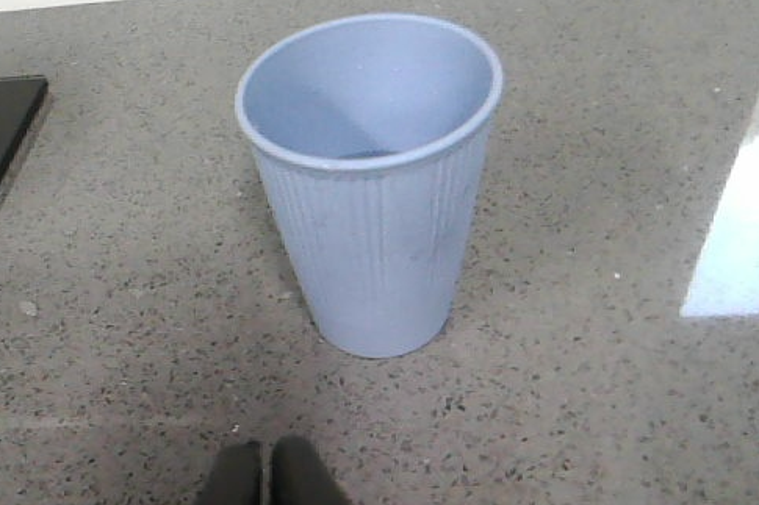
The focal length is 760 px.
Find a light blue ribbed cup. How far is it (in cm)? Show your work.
Location: (363, 111)
Opposite edges: (316, 324), (386, 15)
Apparent size = √((386 − 316)² + (324 − 15)²) = 317 px
Actual size ≈ 11.4 cm
Distance from the camera = focal length × actual size / apparent size = 760 × 11.4 / 317 = 27.3 cm
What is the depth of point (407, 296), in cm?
26.4
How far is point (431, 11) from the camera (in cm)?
46.7
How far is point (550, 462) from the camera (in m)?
0.260
